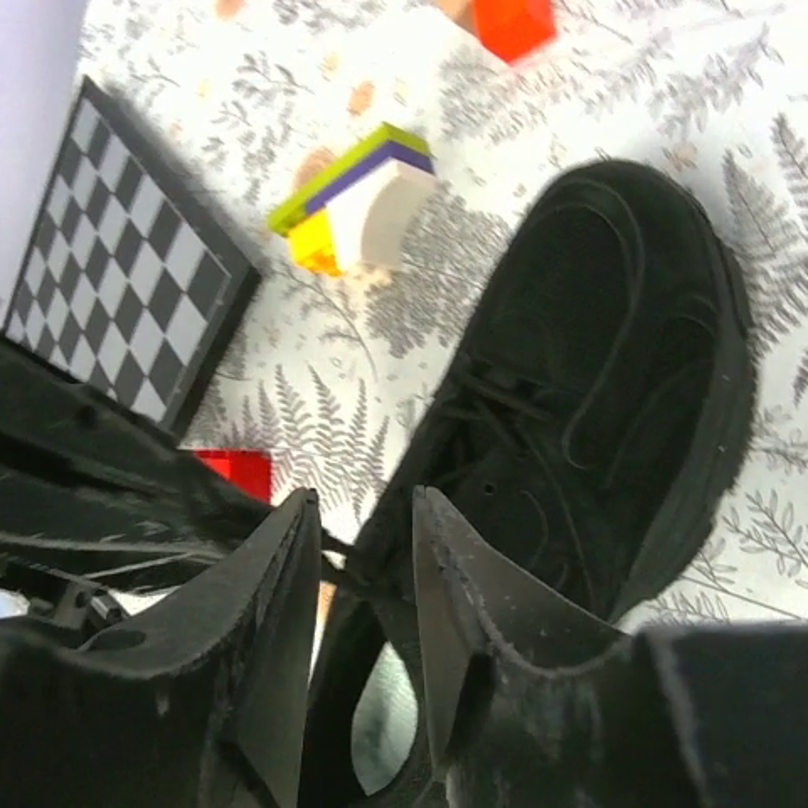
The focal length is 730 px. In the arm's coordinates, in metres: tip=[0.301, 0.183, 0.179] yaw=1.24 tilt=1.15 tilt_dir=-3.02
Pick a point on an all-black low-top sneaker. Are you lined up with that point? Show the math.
All-black low-top sneaker: pixel (583, 433)
Where the gripper would land, going straight down: (636, 489)
Error right in the image ≈ -0.010 m
Error up in the image ≈ 0.019 m
Image right, in the arm's axes = (cos(yaw), sin(yaw)) = (cos(1.24), sin(1.24)) = (0.325, 0.946)
Image up, in the arm's axes = (-sin(yaw), cos(yaw)) = (-0.946, 0.325)
Move = error right × image right + error up × image up = -0.010 × (0.325, 0.946) + 0.019 × (-0.946, 0.325) = (-0.021, -0.003) m
Target = tip + move = (0.301, 0.183) + (-0.021, -0.003) = (0.280, 0.180) m
Length of the move = √((-0.021)² + (-0.003)²) = 0.021 m
Lined up (within 0.02 m)? 0.021 ≥ 0.02, so no
